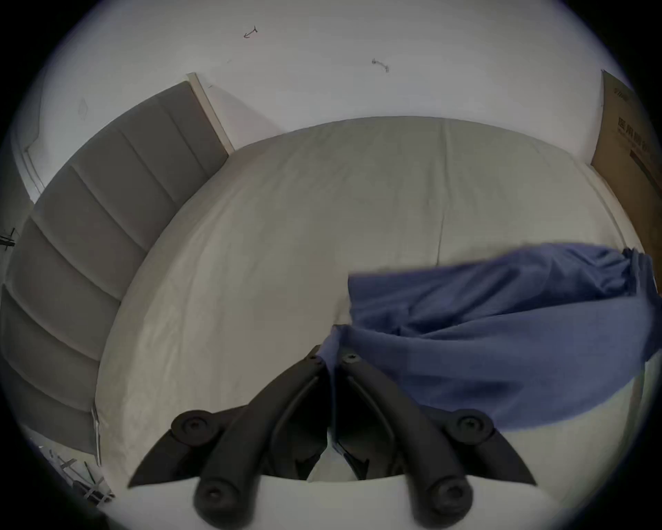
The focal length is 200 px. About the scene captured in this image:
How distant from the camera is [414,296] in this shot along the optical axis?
0.152m

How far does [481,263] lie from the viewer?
0.150 m

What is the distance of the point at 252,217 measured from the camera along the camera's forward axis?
10.85 inches

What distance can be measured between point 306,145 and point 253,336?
0.431 m

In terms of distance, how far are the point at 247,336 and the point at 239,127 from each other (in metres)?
0.737

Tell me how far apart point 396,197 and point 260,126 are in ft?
2.010

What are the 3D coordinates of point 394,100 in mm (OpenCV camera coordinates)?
(180, -471, 409)

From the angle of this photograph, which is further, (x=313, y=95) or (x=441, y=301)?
(x=313, y=95)

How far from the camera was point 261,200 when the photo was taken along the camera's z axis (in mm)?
298

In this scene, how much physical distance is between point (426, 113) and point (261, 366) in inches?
26.71

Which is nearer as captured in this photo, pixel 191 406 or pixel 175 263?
pixel 191 406

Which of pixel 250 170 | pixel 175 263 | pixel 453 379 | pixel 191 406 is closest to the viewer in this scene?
pixel 453 379

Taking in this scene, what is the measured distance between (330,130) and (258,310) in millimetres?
486

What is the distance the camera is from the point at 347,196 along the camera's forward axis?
247 mm

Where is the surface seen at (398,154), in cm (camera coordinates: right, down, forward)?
(11.5, -19.1, 29.1)

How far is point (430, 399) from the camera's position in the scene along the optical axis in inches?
3.94

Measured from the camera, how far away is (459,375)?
104 mm

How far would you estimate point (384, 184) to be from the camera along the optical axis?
24.6cm

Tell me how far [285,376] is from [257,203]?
11.34 inches

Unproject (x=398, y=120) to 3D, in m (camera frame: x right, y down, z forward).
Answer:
(0.178, -0.387, 0.410)

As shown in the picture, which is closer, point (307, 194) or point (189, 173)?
point (307, 194)

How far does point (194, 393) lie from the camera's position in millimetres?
140

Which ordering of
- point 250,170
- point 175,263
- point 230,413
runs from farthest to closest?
1. point 250,170
2. point 175,263
3. point 230,413
